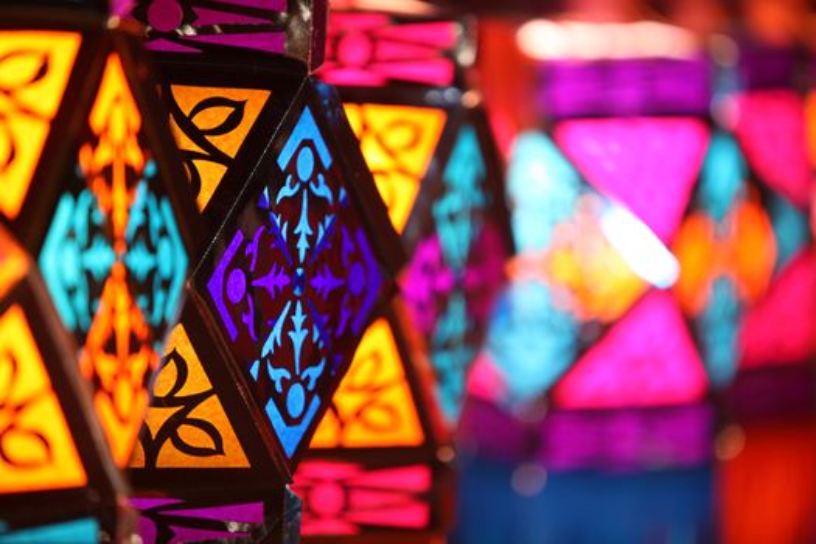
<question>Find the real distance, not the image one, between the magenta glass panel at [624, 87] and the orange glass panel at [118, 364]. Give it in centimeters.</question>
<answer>It comes to 56.7 centimetres.</answer>
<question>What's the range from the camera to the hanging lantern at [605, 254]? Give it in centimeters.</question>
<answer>Looks like 114.0 centimetres.</answer>
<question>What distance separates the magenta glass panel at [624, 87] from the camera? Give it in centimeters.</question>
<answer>It's roughly 111.7 centimetres from the lens.</answer>
